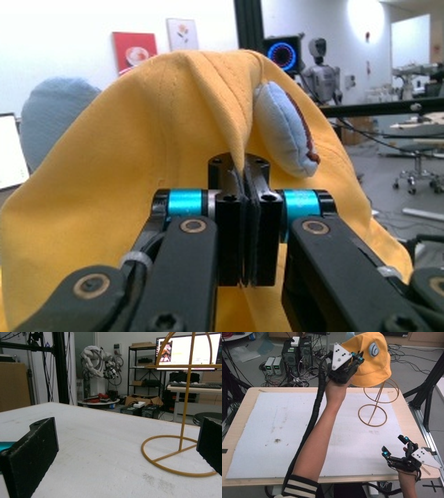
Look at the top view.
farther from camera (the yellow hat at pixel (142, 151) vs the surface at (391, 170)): the surface at (391, 170)
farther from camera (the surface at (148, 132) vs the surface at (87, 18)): the surface at (87, 18)
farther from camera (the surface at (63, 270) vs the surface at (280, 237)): the surface at (63, 270)
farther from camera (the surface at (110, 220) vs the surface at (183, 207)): the surface at (110, 220)
